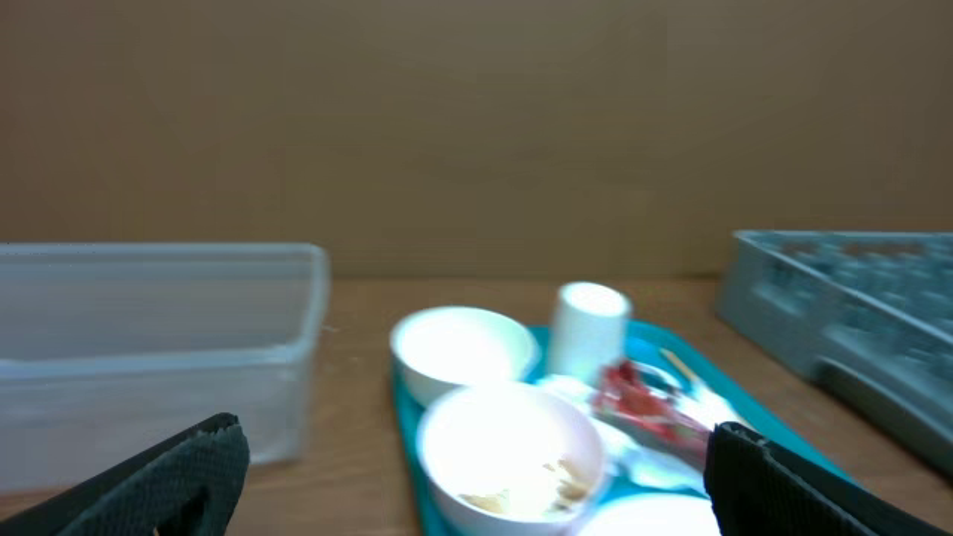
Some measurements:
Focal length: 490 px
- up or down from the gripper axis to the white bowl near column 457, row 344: Down.
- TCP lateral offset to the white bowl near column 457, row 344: 20mm left.
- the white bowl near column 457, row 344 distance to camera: 460mm.
